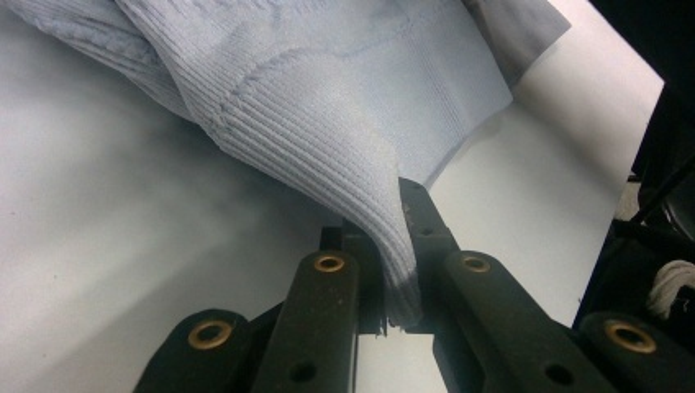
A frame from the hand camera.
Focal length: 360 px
**Question:** What's the camera depth reading for pixel (220, 192), in millimetres?
**Answer:** 124 millimetres

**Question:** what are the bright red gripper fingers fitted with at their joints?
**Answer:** the fingers are actually black, not red, and they have brass-coloured rings at the joints.

**Question:** What is the depth value of the ribbed hem near (328, 164), in millimetres?
**Answer:** 84 millimetres

**Question:** For the log: distance between the ribbed hem near (328, 164) and pixel (220, 192), in millimetres?
**Answer:** 57 millimetres

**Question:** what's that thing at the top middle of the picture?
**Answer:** it's a piece of light blue fabric with a ribbed texture, which looks like part of a garment.

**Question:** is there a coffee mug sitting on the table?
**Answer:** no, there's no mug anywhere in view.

